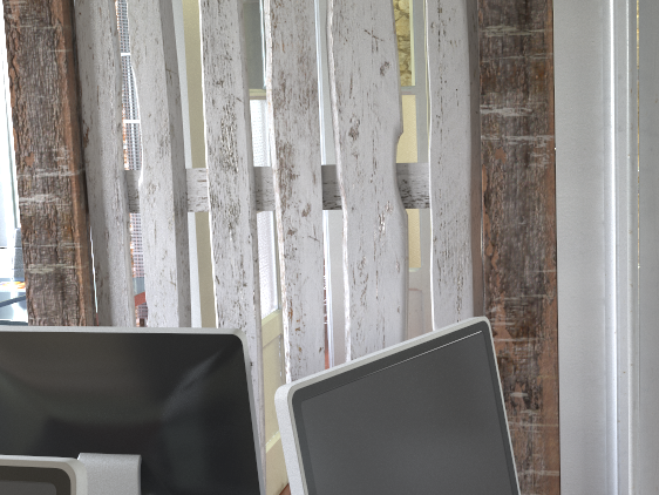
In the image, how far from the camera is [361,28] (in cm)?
263

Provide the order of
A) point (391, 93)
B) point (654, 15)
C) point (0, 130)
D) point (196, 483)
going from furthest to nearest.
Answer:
point (0, 130), point (391, 93), point (654, 15), point (196, 483)

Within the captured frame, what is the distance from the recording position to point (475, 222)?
2.64m

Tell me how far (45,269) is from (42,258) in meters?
0.03

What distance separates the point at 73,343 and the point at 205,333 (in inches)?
8.8

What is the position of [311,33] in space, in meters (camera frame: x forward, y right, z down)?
(2.67, -0.05, -0.55)

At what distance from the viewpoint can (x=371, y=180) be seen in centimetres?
269

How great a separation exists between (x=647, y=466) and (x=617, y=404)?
207mm

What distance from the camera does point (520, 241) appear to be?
2.57 metres

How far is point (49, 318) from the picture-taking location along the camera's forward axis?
9.59 feet

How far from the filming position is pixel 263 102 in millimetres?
4061

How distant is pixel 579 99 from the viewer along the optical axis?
248cm

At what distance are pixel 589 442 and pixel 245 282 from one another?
0.99m

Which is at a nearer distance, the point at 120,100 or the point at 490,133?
the point at 490,133

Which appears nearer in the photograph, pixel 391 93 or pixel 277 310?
pixel 391 93

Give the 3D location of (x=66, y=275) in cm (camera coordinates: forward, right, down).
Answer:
(289, -73, 8)

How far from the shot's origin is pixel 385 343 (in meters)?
2.74

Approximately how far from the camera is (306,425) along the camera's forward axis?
4.22 ft

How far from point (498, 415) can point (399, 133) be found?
3.85ft

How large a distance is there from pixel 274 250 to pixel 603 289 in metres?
1.89

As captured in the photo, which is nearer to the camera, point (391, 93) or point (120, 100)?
point (391, 93)

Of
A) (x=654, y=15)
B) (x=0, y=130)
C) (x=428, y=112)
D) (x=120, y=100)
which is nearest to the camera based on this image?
(x=654, y=15)

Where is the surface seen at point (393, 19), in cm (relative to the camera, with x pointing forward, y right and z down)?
(262, 16, -58)
